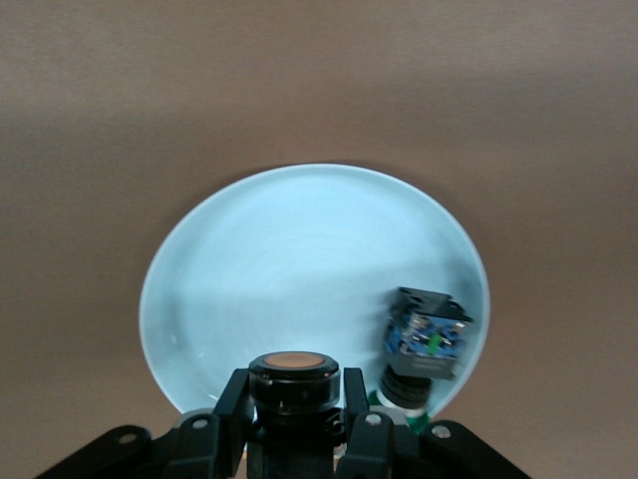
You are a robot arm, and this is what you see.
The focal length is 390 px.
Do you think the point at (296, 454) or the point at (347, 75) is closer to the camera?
Going with the point at (296, 454).

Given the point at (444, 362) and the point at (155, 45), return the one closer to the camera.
The point at (155, 45) is the nearer one.

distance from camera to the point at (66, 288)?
Depth: 21.1 centimeters.

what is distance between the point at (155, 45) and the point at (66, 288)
Around 13.7 centimeters, point to point.

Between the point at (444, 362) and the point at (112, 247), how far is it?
About 18.9 centimeters, straight-line.

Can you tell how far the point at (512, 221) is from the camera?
Somewhere near 21.6 centimeters.

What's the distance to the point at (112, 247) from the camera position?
Approximately 20.4 centimeters.

